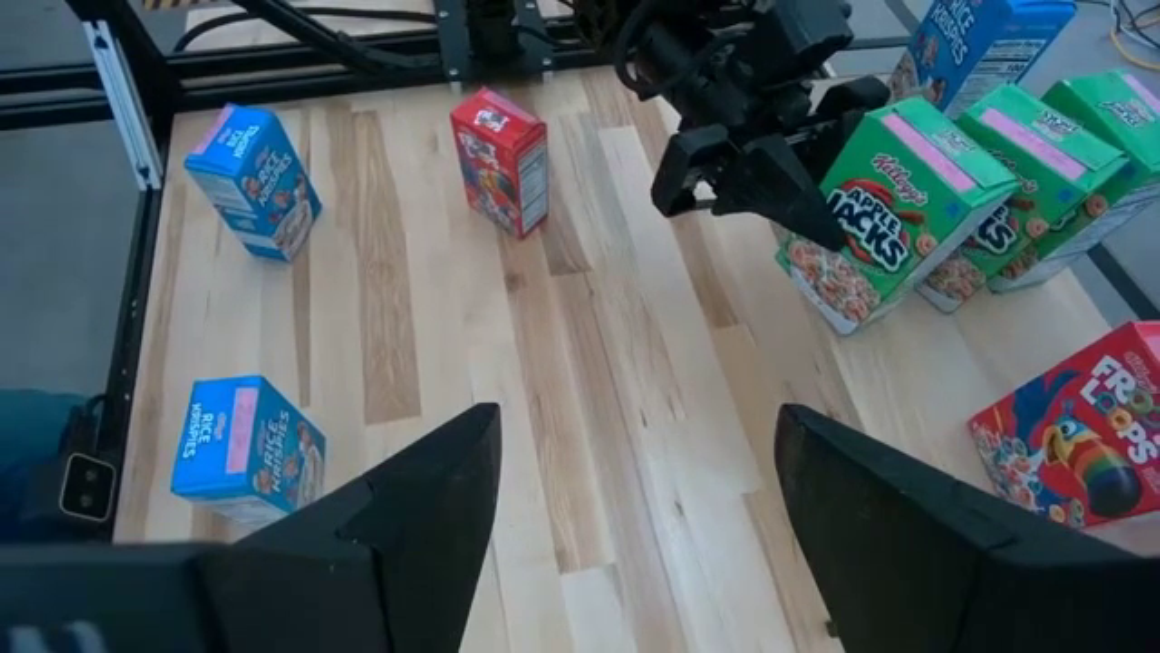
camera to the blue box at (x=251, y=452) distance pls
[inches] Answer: 14.0 inches
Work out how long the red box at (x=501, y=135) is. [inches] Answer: 5.3 inches
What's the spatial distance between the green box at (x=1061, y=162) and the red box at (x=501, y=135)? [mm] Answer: 375 millimetres
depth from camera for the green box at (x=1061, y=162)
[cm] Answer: 29.1 centimetres
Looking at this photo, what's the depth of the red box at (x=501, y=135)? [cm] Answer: 48.7 centimetres
